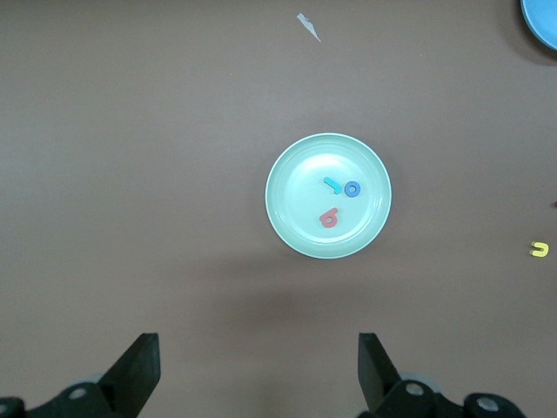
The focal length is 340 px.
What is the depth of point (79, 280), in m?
0.580
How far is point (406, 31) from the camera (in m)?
0.521
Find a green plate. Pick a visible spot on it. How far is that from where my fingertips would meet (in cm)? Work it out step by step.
Where the fingertips would meet: pixel (260, 340), depth ≈ 16.4 cm
Green plate: pixel (327, 192), depth ≈ 54.5 cm
Forward = object depth - fingertip depth = 54.5 - 16.4 = 38.1 cm
Right of the fingertips ≈ 8.5 cm
Down from the fingertips ≈ -9.6 cm
Total distance = √(forward² + right² + down²) = √(38.1² + 8.5² + (-9.6)²) = 40.2 cm
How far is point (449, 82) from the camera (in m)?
0.527
